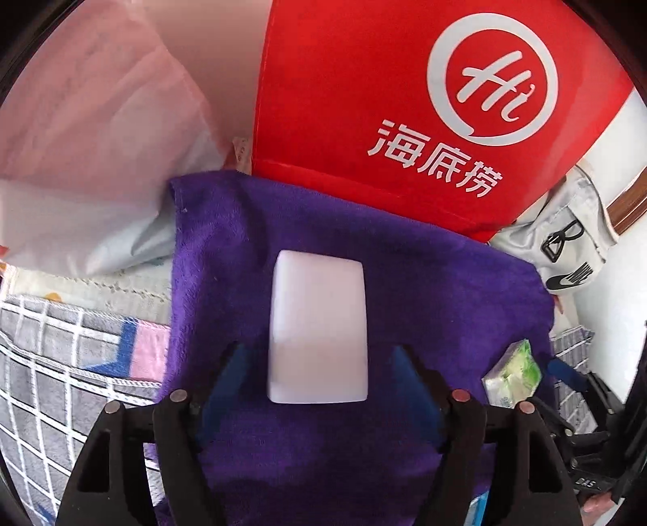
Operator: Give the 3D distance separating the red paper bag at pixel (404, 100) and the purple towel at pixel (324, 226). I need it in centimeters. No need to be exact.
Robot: It's about 9 cm.
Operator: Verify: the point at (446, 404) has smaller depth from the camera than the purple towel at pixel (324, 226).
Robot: yep
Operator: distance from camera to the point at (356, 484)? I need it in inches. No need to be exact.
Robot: The point at (356, 484) sits about 5 in away.
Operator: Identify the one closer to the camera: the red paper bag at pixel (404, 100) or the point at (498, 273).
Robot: The red paper bag at pixel (404, 100), it seems.
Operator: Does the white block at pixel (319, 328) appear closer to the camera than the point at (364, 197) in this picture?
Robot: yep
